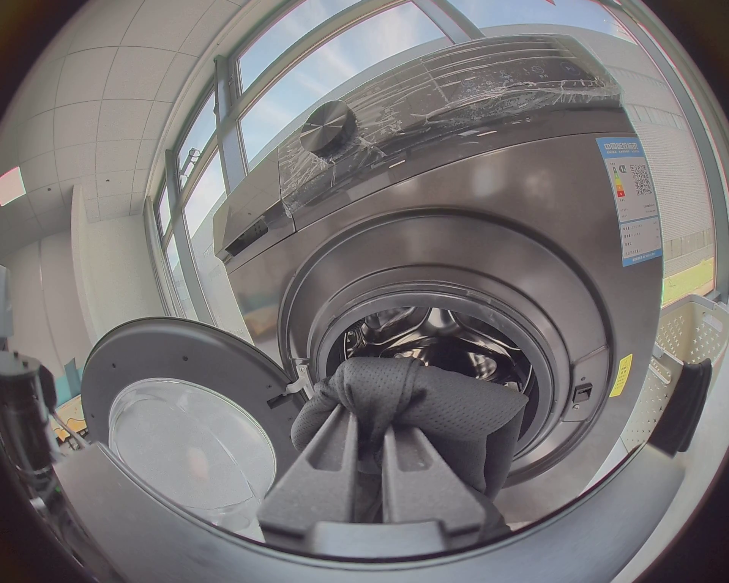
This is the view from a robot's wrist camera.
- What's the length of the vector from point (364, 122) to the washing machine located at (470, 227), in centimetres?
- Roughly 13.2 cm in a straight line.
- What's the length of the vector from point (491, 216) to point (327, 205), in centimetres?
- Roughly 14.9 cm in a straight line.
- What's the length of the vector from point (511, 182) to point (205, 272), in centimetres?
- Roughly 241.0 cm in a straight line.
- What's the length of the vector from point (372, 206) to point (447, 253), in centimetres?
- Roughly 7.8 cm in a straight line.
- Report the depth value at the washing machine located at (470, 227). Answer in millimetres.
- 145 mm.
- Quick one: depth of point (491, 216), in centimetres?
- About 13.3 cm.
